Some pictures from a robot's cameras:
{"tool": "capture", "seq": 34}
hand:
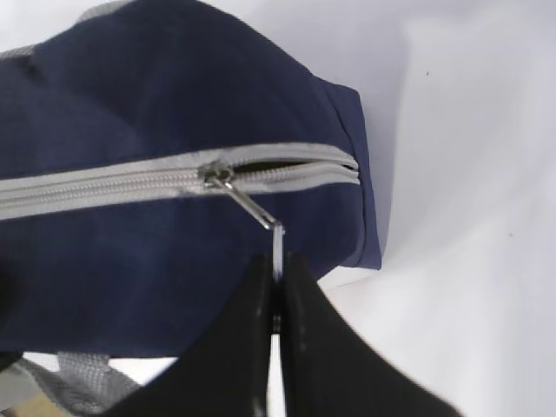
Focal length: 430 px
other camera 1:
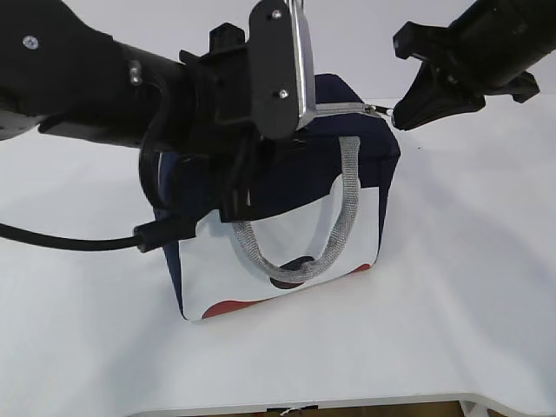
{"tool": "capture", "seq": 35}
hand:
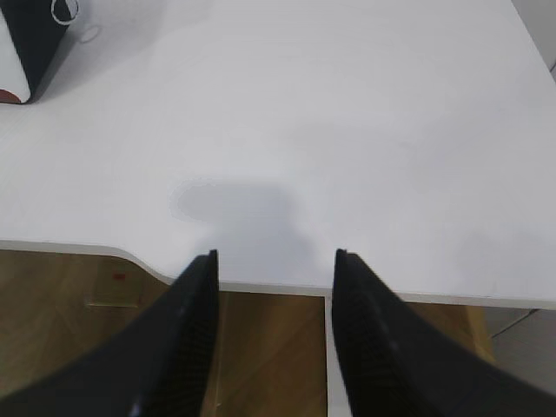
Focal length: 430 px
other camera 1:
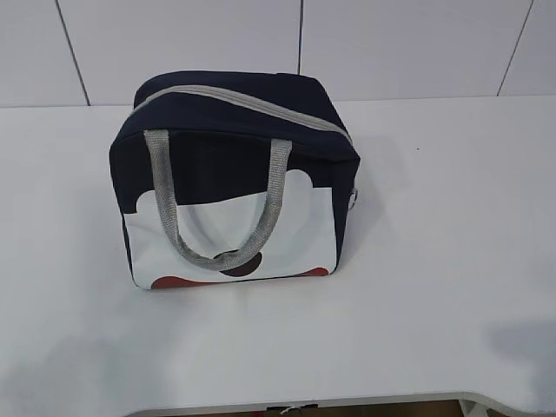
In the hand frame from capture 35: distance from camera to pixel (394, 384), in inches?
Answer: About 2.7 in from the camera.
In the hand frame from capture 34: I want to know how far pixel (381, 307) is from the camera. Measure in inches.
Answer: Maybe 12.1 in.
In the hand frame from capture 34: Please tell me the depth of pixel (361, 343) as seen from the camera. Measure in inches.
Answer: Roughly 3.0 in.
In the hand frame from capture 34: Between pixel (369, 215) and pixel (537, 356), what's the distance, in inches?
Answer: About 5.3 in apart.
